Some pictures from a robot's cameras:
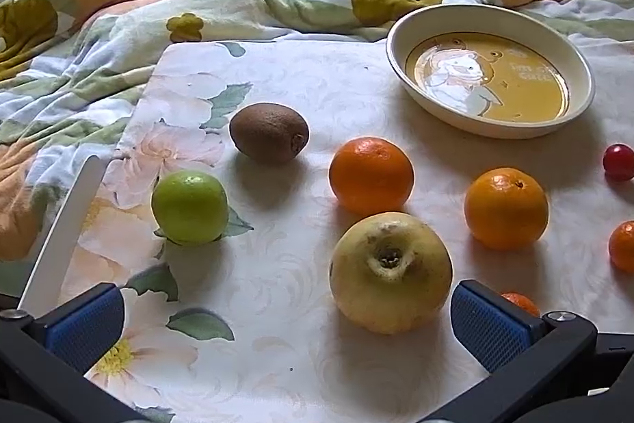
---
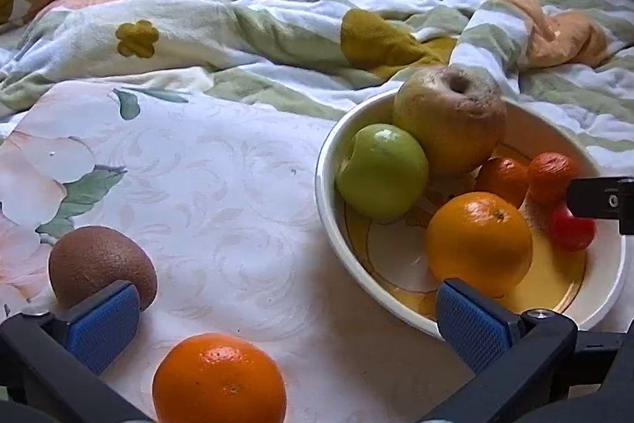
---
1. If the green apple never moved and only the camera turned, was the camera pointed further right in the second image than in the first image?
no
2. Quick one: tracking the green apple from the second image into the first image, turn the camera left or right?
left
